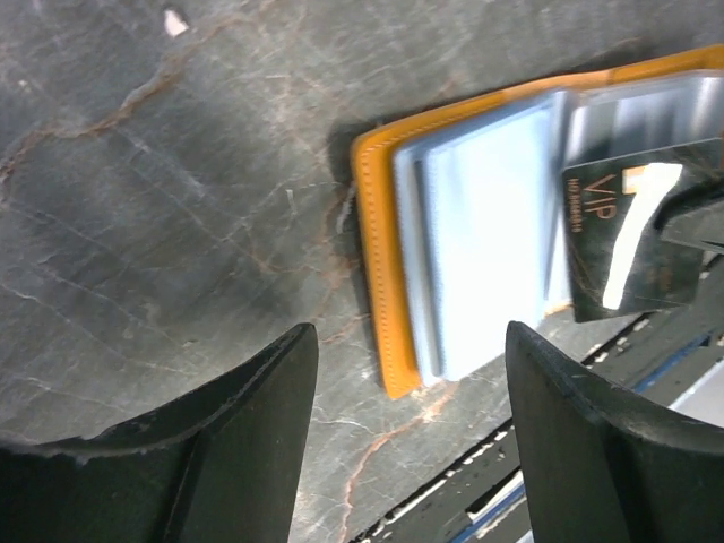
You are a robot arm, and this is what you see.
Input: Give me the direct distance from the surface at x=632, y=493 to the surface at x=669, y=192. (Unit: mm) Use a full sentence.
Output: The surface at x=669, y=192 lies at a distance from the surface at x=632, y=493 of about 147 mm.
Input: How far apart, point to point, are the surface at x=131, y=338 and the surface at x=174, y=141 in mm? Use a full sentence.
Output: Taking depth into account, the surface at x=131, y=338 and the surface at x=174, y=141 are 54 mm apart.
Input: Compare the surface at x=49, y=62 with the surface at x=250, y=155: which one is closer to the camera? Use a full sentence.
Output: Looking at the surface at x=49, y=62 and the surface at x=250, y=155, the camera sits closer to the surface at x=49, y=62.
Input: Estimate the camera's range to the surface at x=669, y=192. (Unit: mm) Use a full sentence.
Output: The surface at x=669, y=192 appears at a camera distance of 169 mm.
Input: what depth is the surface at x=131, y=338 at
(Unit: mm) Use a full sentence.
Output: The distance between the lens and the surface at x=131, y=338 is 137 mm.
